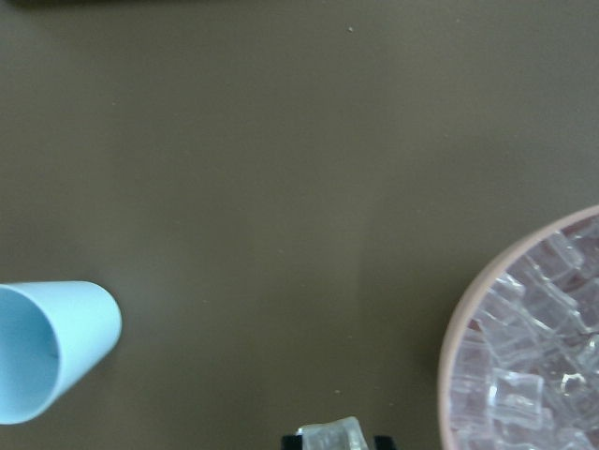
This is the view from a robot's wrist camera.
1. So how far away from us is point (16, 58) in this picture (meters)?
0.322
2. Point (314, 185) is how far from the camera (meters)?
0.301
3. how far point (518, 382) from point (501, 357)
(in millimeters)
16
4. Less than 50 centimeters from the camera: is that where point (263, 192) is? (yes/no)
yes
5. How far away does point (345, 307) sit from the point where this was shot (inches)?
11.8
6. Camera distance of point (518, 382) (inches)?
8.9
